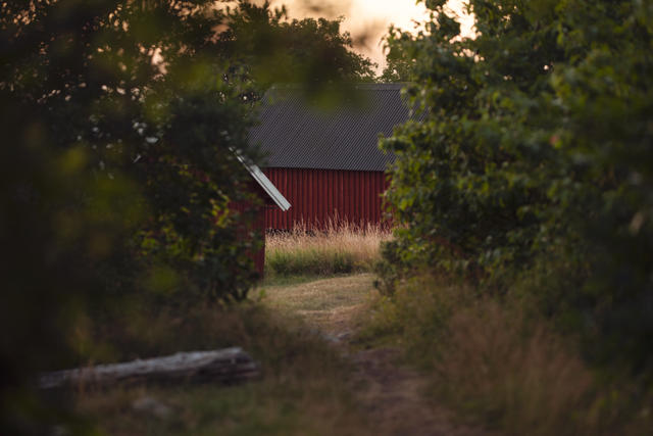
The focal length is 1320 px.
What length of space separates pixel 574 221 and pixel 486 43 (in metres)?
7.38

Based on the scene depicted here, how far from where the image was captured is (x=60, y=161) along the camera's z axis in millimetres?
5141

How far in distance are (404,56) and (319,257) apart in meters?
14.9

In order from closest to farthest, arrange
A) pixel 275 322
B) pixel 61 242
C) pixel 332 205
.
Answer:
pixel 61 242 → pixel 275 322 → pixel 332 205

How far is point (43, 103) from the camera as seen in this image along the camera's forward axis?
1585 centimetres

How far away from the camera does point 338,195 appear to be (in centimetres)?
5109

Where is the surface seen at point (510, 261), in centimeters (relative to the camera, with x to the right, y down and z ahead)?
(216, 51, 1544)

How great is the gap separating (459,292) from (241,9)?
5478mm

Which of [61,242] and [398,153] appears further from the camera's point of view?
[398,153]

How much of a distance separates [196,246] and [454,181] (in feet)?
10.8

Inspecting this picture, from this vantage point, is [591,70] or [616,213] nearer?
[616,213]

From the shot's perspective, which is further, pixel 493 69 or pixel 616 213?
pixel 493 69

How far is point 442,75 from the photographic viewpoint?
17.1 metres

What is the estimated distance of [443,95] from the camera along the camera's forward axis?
17344mm

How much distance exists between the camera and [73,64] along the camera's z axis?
15969mm

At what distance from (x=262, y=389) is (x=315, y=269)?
22.1 metres

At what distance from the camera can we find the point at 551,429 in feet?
31.4

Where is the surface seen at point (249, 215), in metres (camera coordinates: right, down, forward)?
(-0.93, -0.02, 15.91)

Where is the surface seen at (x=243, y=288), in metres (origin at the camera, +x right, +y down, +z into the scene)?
(-1.08, 0.92, 17.19)

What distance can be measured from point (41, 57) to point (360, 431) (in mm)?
7503

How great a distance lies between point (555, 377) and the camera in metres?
10.5

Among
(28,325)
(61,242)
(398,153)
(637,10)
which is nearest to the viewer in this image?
(28,325)

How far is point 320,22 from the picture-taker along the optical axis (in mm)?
9937
